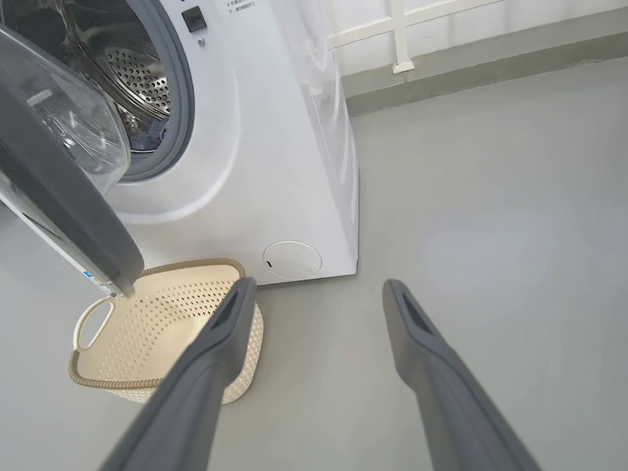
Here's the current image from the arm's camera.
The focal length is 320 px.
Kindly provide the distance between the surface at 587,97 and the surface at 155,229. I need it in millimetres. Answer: 1018 mm.
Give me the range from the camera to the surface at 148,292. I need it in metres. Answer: 0.590 m.
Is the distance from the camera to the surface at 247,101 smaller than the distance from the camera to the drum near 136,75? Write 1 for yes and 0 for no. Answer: 1
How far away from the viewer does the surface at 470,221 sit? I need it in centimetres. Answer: 60.1 cm.
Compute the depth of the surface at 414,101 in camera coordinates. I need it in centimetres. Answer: 99.2 cm.
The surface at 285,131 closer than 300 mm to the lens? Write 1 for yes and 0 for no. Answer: 0
